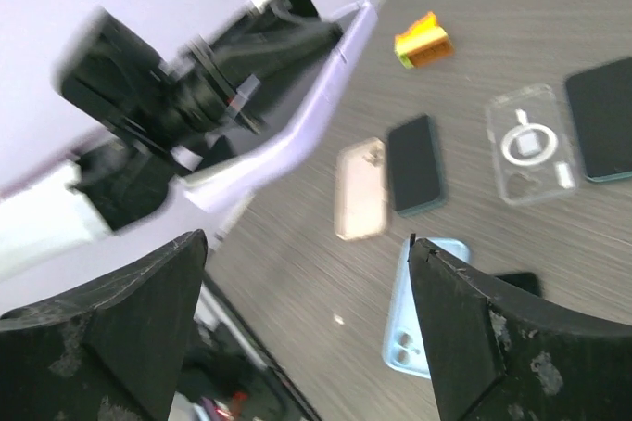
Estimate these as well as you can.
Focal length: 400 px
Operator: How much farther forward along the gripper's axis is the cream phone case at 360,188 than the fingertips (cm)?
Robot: Around 30.5 centimetres forward.
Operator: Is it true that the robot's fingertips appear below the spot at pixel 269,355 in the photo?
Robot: No.
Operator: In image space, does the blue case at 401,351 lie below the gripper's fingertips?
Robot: Yes.
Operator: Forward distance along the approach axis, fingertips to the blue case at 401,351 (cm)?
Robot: 7.1 centimetres from the fingertips.
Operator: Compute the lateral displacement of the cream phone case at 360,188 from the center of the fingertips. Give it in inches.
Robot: That's 2.9 inches to the right.
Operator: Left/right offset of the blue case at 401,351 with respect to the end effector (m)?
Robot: Something like 0.102 metres to the right.
